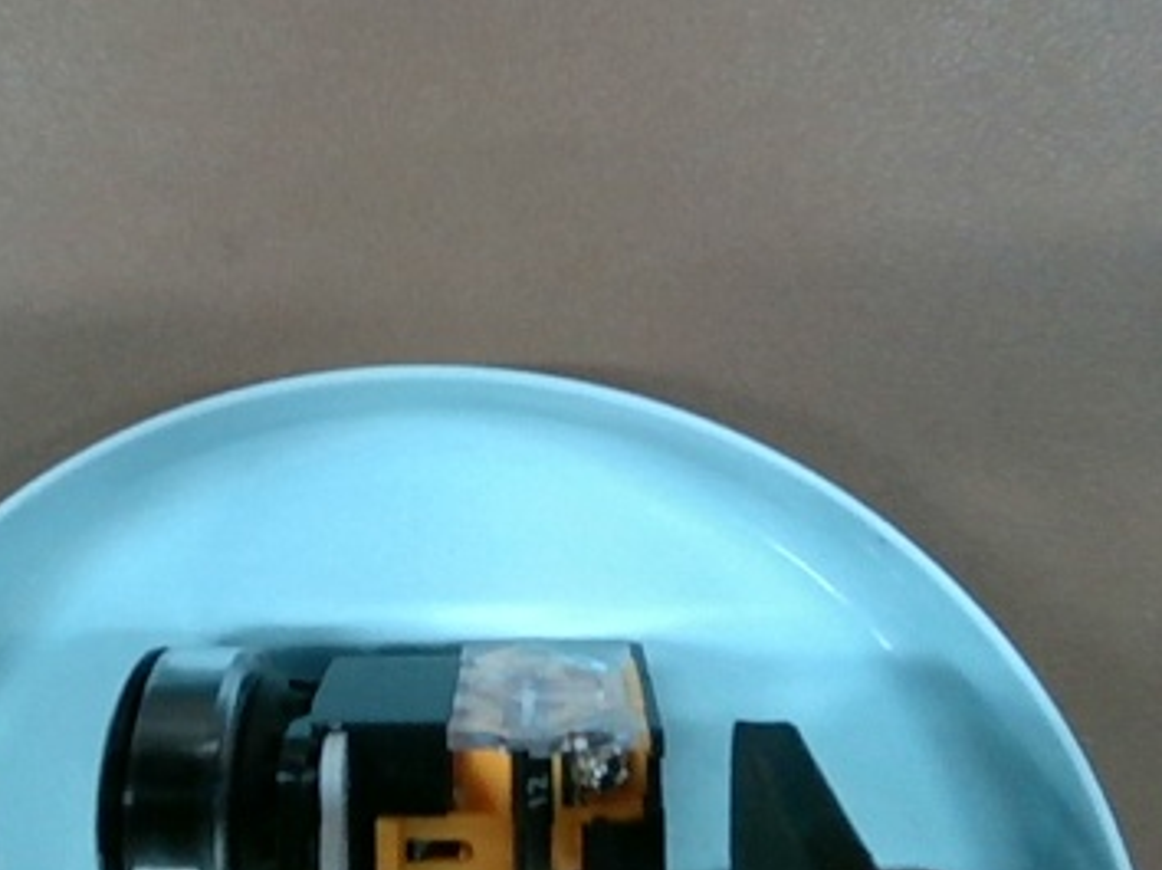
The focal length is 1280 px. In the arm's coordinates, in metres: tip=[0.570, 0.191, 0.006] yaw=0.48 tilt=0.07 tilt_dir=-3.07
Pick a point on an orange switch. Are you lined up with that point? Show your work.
Orange switch: at (398, 855)
Where the gripper would land: (364, 754)
Error right in the picture ~ 0.007 m
Error up in the picture ~ -0.004 m
Picture right, in the arm's axes = (cos(yaw), sin(yaw)) = (cos(0.48), sin(0.48)) = (0.887, 0.462)
Picture up, in the arm's axes = (-sin(yaw), cos(yaw)) = (-0.462, 0.887)
Move = error right * picture right + error up * picture up = 0.007 * (0.887, 0.462) + (-0.004) * (-0.462, 0.887) = (0.008, 0.000) m
Goal = tip + move = (0.570, 0.191) + (0.008, 0.000) = (0.578, 0.191) m
Distance to move = sqrt(0.008**2 + 0.000**2) = 0.008 m
Lined up (within 0.02 m)? 0.008 < 0.02, so yes
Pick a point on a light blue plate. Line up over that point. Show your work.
Light blue plate: at (471, 487)
Where the gripper would land: (364, 754)
Error right in the picture ~ 0.014 m
Error up in the picture ~ 0.032 m
Picture right, in the arm's axes = (cos(yaw), sin(yaw)) = (cos(0.48), sin(0.48)) = (0.887, 0.462)
Picture up, in the arm's axes = (-sin(yaw), cos(yaw)) = (-0.462, 0.887)
Move = error right * picture right + error up * picture up = 0.014 * (0.887, 0.462) + 0.032 * (-0.462, 0.887) = (-0.002, 0.035) m
Goal = tip + move = (0.570, 0.191) + (-0.002, 0.035) = (0.568, 0.226) m
Distance to move = sqrt((-0.002)**2 + 0.035**2) = 0.035 m
Lined up already (within 0.02 m)? 0.035 >= 0.02, so no
